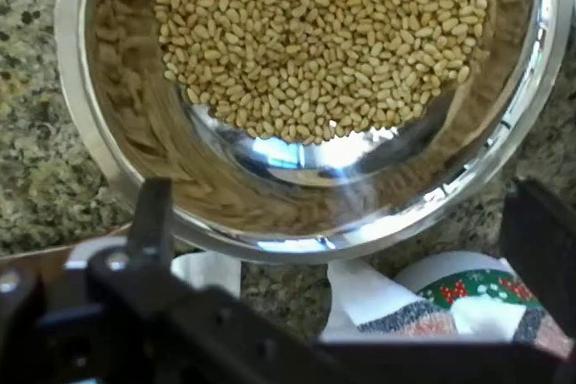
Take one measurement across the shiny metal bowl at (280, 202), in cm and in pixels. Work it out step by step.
Real size: about 24.4 cm
Edge pixels: (58, 46), (564, 46)
Apparent size = 564 - 58 = 506 px
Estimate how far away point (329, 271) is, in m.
0.40
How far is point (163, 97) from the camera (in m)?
0.33
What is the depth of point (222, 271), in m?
0.41
